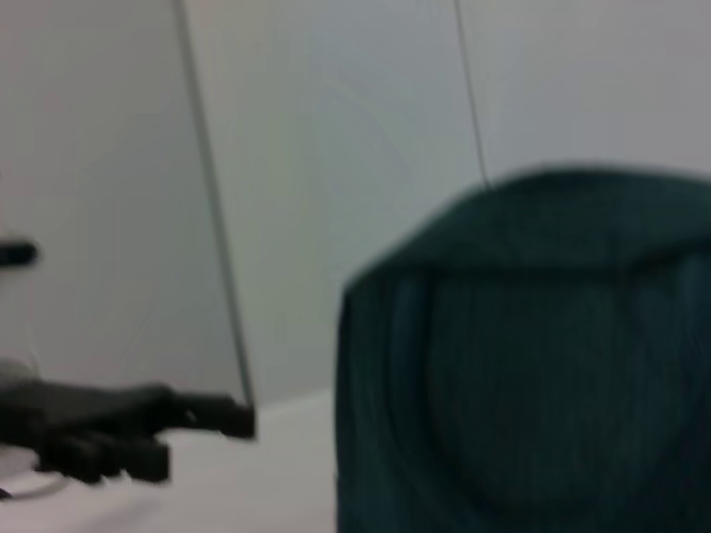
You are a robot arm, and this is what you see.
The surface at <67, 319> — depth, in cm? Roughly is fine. Depth: 141 centimeters.
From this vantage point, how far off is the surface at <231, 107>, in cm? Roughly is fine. The camera is 135 centimeters from the surface at <231, 107>.
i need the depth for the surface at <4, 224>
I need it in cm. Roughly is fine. Somewhere near 138 centimeters.
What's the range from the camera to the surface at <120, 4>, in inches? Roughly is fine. About 57 inches from the camera.
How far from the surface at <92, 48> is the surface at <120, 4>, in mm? I'd say 95 millimeters.
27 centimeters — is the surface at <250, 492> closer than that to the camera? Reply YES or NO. NO
